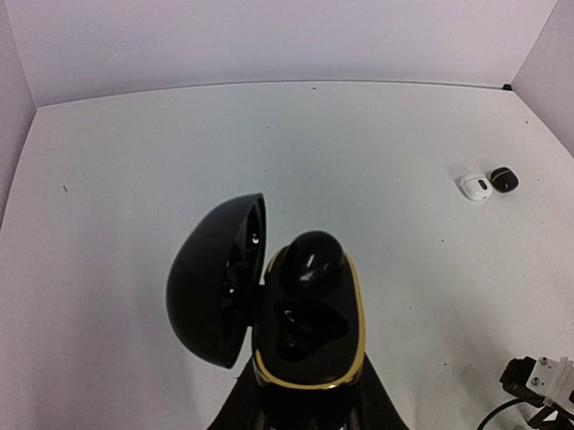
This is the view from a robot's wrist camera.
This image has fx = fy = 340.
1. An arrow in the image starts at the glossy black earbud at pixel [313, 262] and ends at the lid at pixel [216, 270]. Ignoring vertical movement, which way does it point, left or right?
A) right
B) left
B
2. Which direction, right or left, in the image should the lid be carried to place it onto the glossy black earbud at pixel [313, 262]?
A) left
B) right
B
